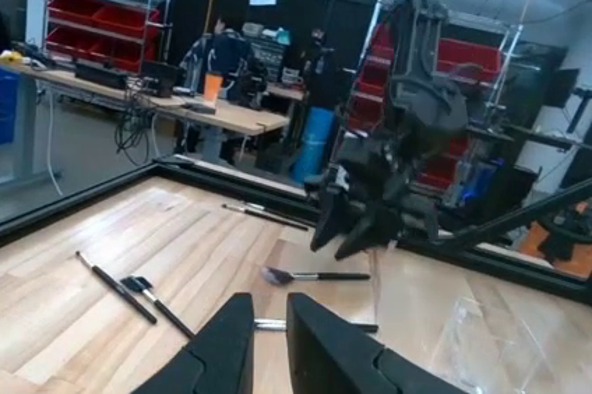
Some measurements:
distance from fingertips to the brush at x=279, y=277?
around 0.438 m
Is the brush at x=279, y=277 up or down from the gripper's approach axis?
down
